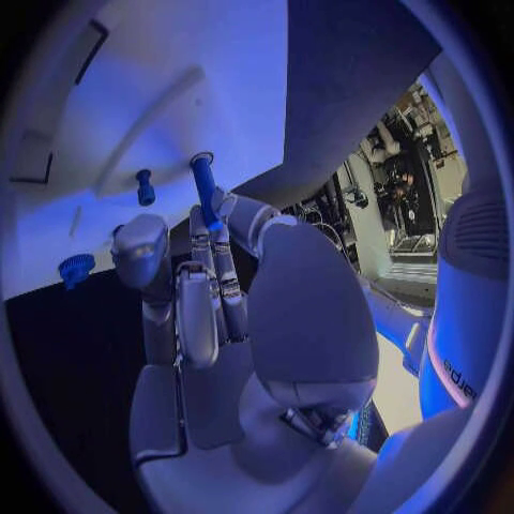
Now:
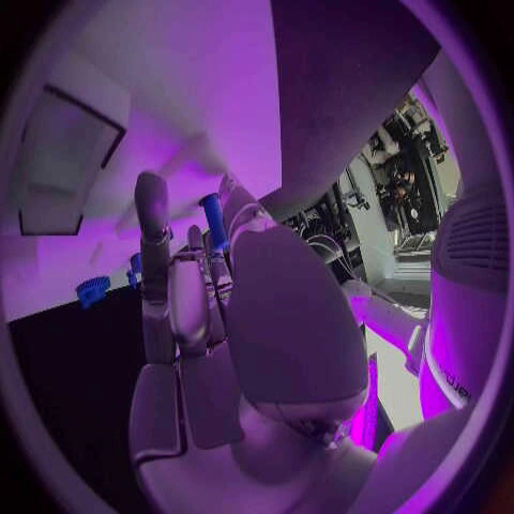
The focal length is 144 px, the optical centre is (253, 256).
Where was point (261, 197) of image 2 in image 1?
[260, 174]
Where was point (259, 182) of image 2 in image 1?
[259, 152]
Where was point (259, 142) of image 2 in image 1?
[262, 98]
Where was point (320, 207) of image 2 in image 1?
[320, 198]
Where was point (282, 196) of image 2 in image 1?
[282, 180]
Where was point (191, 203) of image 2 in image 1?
[179, 164]
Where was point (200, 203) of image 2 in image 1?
[190, 164]
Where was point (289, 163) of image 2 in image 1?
[293, 135]
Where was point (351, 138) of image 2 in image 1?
[359, 119]
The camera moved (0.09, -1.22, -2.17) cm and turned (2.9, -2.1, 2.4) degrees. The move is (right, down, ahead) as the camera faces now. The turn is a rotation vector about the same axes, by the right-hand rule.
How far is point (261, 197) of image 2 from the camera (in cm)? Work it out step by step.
Same point in image 1: (260, 174)
Lens distortion: too large to triangulate
Depth ≈ 22.6 cm
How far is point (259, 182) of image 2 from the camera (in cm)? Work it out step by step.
Same point in image 1: (259, 152)
Lens distortion: too large to triangulate
Depth ≈ 17.5 cm
